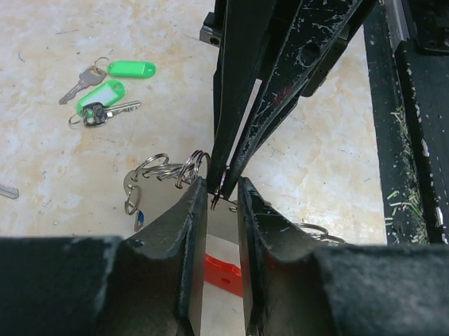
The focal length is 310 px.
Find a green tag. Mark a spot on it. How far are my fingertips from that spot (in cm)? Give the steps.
Where the fingertips would meet: pixel (223, 185), depth ≈ 14.9 cm
Green tag: pixel (133, 69), depth ≈ 30.9 cm
Forward = object depth - fingertip depth = 30.9 - 14.9 = 16.0 cm
Right of the fingertips ≈ -8.9 cm
Down from the fingertips ≈ -9.5 cm
Total distance = √(forward² + right² + down²) = √(16.0² + (-8.9)² + (-9.5)²) = 20.6 cm
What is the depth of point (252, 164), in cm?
26.3
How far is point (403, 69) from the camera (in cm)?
33.4
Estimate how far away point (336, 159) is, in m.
0.27
